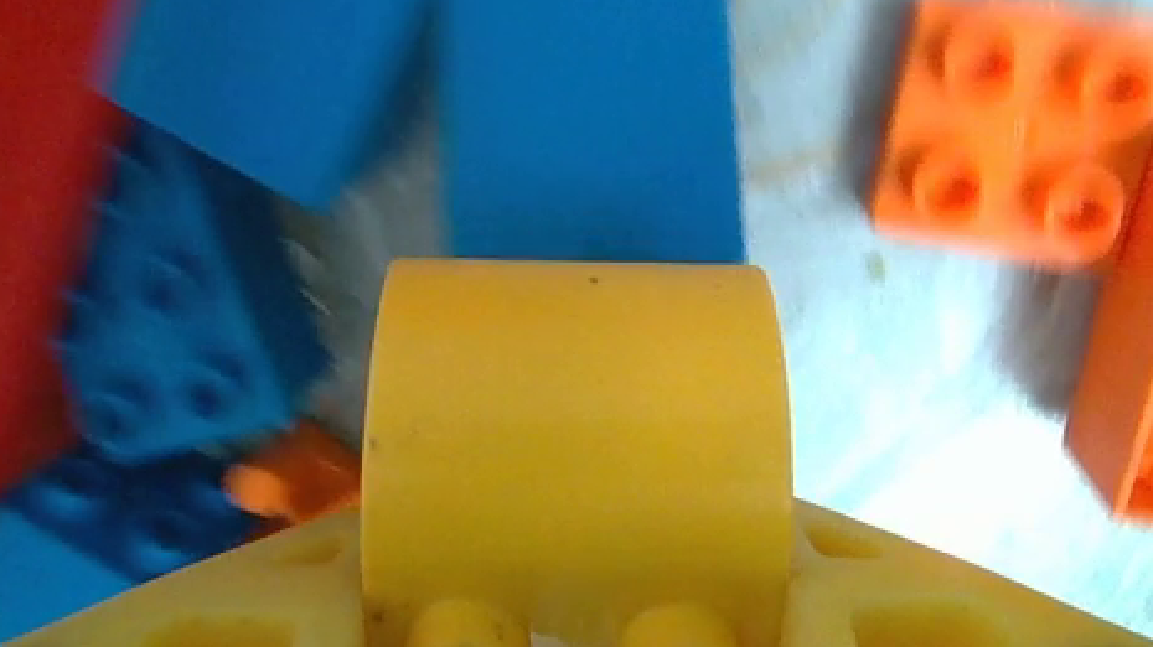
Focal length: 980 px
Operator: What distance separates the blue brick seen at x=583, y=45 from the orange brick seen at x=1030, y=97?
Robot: 58 mm
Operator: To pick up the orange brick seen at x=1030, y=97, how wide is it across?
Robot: 31 mm
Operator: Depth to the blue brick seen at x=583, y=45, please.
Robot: 108 mm
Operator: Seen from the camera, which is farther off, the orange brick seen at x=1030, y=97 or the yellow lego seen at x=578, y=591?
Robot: the orange brick
